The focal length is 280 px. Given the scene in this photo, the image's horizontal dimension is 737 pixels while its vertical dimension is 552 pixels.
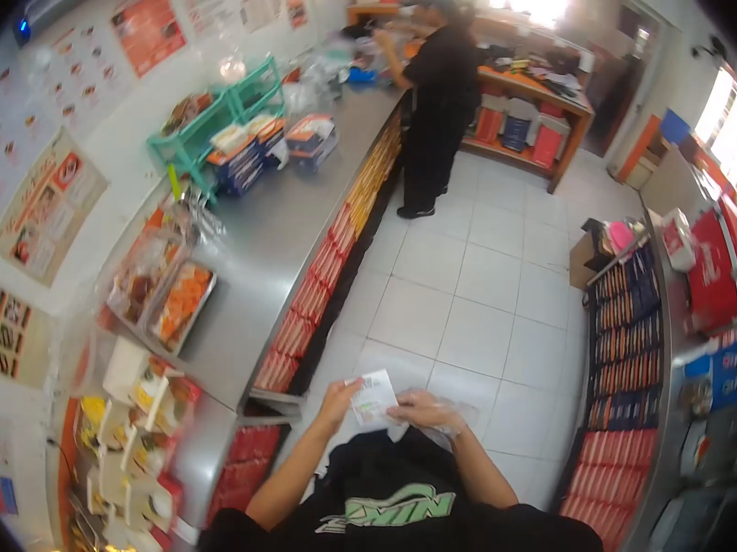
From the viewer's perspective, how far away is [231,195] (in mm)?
924

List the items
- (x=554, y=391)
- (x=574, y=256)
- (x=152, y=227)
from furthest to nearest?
1. (x=574, y=256)
2. (x=554, y=391)
3. (x=152, y=227)

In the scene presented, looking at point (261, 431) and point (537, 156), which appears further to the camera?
point (537, 156)

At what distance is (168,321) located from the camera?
0.71 metres

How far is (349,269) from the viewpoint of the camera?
1497mm

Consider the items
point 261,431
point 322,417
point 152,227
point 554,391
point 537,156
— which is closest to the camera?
point 322,417

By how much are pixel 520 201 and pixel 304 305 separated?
67.74 inches

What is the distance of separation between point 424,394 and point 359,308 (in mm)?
1119

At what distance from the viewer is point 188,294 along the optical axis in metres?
0.76

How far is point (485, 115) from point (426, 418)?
208.7 centimetres

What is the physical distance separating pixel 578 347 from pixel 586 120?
5.004 feet

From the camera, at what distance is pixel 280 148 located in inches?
37.79

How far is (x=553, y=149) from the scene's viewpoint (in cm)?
178.8

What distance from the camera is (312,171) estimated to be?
40.30 inches

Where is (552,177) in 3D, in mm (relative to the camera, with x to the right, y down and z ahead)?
(1485, -795, 1825)

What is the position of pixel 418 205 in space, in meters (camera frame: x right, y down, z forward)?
(0.333, -0.465, 1.804)

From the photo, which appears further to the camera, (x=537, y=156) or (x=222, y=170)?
(x=537, y=156)

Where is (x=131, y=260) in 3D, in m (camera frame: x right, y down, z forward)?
(-0.881, -0.060, 0.782)

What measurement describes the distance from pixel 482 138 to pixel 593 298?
56.01 inches

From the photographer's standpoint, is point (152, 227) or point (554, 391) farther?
point (554, 391)

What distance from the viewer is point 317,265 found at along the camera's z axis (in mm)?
1191

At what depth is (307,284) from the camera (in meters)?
1.14

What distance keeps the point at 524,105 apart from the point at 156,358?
8.955ft
